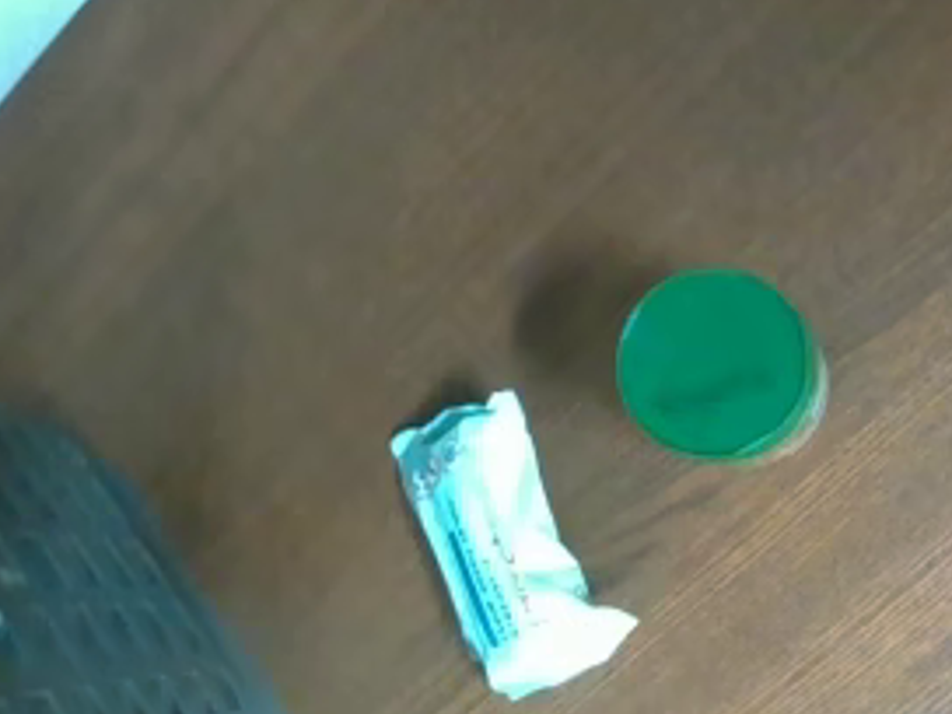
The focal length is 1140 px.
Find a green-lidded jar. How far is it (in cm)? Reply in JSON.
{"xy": [719, 362], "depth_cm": 38.9}
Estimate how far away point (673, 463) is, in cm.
47.5
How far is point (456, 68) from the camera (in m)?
0.534
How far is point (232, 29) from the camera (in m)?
0.581
